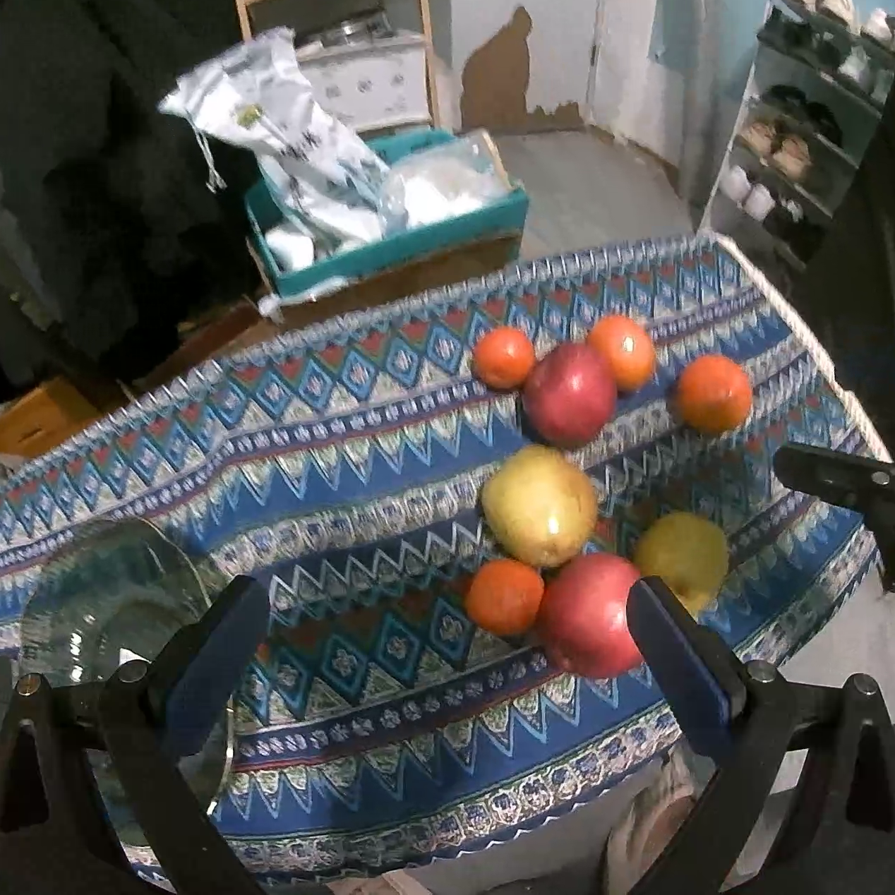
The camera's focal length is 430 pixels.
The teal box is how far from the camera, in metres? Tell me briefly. It's about 0.460 m away.
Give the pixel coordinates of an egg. I'd need a view that shows the egg, and this one doesn't.
